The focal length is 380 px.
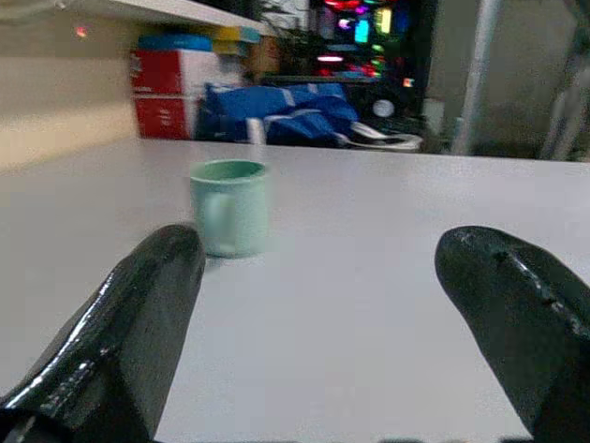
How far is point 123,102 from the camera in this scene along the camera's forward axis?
92.6cm

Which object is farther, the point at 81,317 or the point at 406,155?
the point at 406,155

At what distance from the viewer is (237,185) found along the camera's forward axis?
33.9 cm

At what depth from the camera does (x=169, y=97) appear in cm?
93.1

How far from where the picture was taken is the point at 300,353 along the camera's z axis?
0.826ft

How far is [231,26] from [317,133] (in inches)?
16.10

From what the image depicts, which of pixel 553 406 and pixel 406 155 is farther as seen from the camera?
pixel 406 155

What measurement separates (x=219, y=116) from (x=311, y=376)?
78.1 centimetres

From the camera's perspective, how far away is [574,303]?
63mm

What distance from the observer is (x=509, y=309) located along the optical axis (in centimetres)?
7.5

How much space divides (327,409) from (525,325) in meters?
0.17

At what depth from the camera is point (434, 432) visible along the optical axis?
0.646ft

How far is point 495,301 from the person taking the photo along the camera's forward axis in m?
0.08

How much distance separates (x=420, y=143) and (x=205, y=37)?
2.011 feet

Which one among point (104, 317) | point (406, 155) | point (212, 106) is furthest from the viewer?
point (212, 106)

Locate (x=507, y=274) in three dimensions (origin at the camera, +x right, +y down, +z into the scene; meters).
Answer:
(0.043, 0.011, 0.076)

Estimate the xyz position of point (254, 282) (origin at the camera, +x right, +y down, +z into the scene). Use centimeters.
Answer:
(-3.5, 5.3, 33.1)

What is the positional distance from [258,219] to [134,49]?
2.663ft

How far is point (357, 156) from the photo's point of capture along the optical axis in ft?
2.48

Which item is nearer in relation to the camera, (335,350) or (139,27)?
(335,350)

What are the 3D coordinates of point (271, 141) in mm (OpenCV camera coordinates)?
(-55, -185, 874)

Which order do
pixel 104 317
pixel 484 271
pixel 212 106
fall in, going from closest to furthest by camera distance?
pixel 104 317, pixel 484 271, pixel 212 106
